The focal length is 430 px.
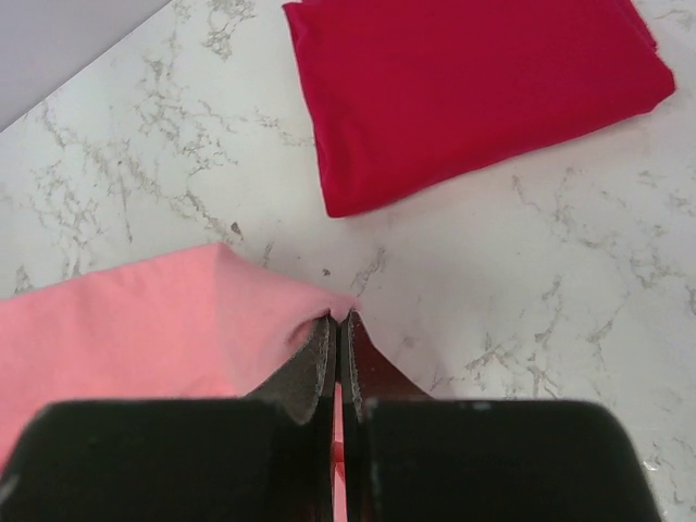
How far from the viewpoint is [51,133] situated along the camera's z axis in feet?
1.64

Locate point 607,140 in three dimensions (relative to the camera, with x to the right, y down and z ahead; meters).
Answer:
(0.159, -0.074, 0.256)

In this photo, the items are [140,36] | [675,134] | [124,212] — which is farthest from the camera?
[140,36]

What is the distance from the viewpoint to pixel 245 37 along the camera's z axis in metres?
0.41

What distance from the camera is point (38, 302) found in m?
0.28

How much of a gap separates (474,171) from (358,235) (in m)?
0.09

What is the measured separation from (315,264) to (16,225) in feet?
1.28

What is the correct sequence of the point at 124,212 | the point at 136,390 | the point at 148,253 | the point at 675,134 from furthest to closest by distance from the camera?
the point at 124,212 > the point at 148,253 > the point at 136,390 > the point at 675,134

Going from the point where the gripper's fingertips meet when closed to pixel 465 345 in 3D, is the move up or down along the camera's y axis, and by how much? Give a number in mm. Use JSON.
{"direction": "down", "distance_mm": 29}

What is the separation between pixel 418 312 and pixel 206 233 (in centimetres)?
19.6

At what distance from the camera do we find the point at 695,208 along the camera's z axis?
0.23m

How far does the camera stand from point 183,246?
1.207ft

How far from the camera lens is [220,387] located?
0.27m

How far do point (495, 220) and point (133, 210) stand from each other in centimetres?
33.0

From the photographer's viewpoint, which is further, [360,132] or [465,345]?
[360,132]

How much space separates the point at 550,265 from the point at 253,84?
29.8 centimetres

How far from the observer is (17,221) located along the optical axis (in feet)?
1.57

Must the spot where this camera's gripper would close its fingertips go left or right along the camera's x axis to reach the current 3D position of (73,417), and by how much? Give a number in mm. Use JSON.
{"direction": "left", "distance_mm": 20}

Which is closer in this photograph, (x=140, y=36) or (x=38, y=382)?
(x=38, y=382)

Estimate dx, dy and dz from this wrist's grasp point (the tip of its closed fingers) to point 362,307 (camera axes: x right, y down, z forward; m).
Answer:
(0.013, 0.010, 0.140)

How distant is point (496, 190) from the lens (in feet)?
0.90

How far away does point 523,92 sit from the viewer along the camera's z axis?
10.03 inches

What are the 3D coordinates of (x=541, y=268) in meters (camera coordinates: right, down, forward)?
(0.116, 0.004, 0.252)

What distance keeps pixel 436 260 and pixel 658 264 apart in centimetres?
12.1

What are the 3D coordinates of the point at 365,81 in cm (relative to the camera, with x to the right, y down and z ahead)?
(1.4, -12.9, 30.1)

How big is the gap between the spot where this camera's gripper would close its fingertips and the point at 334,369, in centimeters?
5.3
